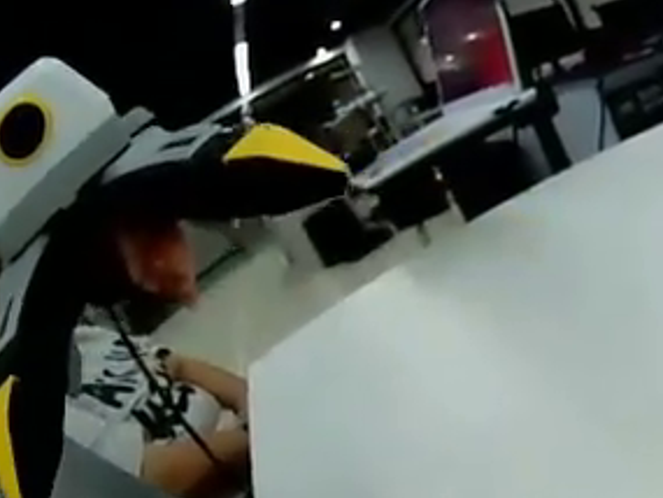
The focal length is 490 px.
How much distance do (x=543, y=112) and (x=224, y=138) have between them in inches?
24.26

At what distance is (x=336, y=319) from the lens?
53.3 centimetres

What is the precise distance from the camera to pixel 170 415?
2.357 feet

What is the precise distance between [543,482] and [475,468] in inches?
1.62

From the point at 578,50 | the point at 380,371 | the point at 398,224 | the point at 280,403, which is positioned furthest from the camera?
the point at 398,224

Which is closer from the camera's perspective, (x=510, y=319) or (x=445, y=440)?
(x=445, y=440)

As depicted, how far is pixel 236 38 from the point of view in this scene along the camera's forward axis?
4.66 metres

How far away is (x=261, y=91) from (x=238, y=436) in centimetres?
541.9

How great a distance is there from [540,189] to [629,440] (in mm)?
465

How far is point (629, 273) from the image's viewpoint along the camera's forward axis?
29.9 centimetres

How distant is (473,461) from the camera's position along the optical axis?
0.22 metres

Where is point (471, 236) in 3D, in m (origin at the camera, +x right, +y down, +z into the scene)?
(0.159, -0.016, 0.551)

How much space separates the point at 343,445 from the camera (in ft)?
1.01

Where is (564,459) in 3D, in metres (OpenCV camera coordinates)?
(0.103, 0.095, 0.190)

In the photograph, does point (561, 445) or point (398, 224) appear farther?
point (398, 224)

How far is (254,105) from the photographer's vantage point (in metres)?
5.65

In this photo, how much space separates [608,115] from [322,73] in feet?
13.87

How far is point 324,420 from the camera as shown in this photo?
0.35 meters

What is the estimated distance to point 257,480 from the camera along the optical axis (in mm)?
329

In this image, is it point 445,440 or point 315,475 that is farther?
point 315,475

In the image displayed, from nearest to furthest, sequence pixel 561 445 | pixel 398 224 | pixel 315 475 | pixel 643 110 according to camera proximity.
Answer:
pixel 561 445
pixel 315 475
pixel 643 110
pixel 398 224

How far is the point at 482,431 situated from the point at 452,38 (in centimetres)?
70.4

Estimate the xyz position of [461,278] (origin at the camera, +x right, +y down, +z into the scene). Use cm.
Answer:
(12.2, 2.7, 45.0)
